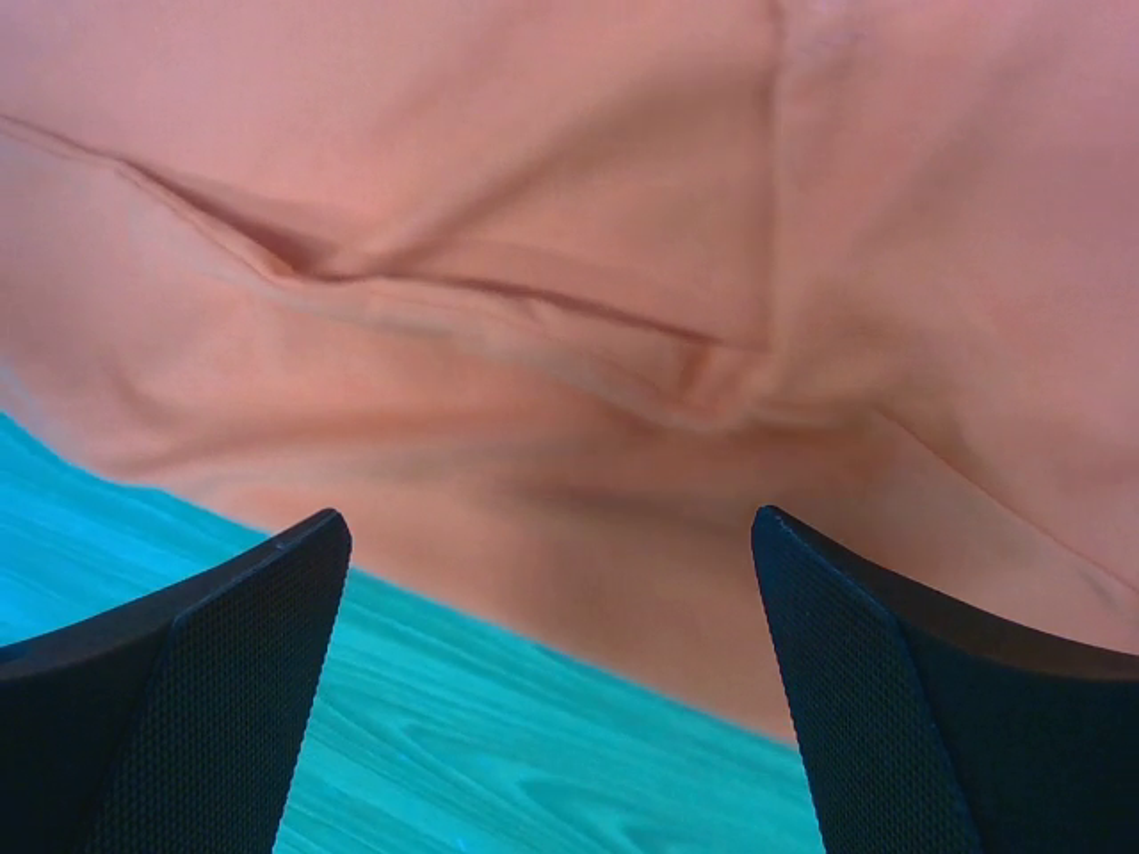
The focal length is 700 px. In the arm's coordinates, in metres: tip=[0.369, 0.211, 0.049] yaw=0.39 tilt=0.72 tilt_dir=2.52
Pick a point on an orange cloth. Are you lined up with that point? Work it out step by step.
Orange cloth: at (547, 289)
Going straight down, the gripper lands at: (601, 478)
Offset right in the picture: about -0.013 m
Offset up in the picture: about 0.047 m
Picture right, in the arm's axes = (cos(yaw), sin(yaw)) = (cos(0.39), sin(0.39)) = (0.925, 0.380)
Picture up, in the arm's axes = (-sin(yaw), cos(yaw)) = (-0.380, 0.925)
Move = offset right * picture right + offset up * picture up = -0.013 * (0.925, 0.380) + 0.047 * (-0.380, 0.925) = (-0.030, 0.039) m
Goal = tip + move = (0.369, 0.211) + (-0.030, 0.039) = (0.339, 0.250) m
Distance to move = sqrt((-0.030)^2 + 0.039^2) = 0.049 m
Lined up (within 0.02 m)? 0.049 >= 0.02, so no
